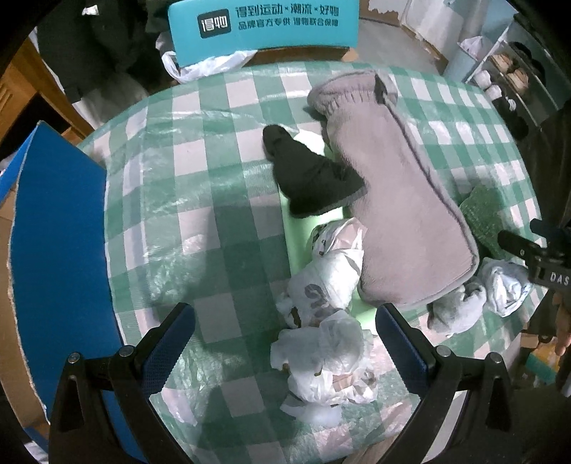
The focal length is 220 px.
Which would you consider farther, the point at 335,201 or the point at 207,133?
the point at 207,133

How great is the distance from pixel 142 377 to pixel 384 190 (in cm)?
17.5

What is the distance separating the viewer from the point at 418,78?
0.20 metres

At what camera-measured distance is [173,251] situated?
0.15m

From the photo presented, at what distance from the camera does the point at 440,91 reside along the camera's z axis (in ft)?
0.68

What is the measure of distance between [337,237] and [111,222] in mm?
203

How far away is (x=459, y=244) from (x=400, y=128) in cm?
11.0

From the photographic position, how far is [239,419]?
0.13 m

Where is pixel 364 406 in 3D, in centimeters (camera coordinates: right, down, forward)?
(6.8, 14.1, 13.7)

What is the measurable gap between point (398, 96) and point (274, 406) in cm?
35.4

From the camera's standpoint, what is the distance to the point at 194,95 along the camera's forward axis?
0.18m

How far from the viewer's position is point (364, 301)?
0.545ft

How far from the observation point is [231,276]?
16.1cm

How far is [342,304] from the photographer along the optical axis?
127 millimetres

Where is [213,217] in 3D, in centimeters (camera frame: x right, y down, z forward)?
(-5.7, -1.8, 16.7)

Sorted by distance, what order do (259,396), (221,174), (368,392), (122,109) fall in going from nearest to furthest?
(368,392) < (259,396) < (221,174) < (122,109)

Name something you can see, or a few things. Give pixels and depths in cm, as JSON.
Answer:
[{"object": "green checked table", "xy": [228, 199], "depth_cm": 17.3}, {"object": "black sock", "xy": [306, 178], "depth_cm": 14.6}, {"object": "long grey fleece garment", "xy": [396, 199], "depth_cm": 14.7}]

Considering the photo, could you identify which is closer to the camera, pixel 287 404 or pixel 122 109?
pixel 287 404
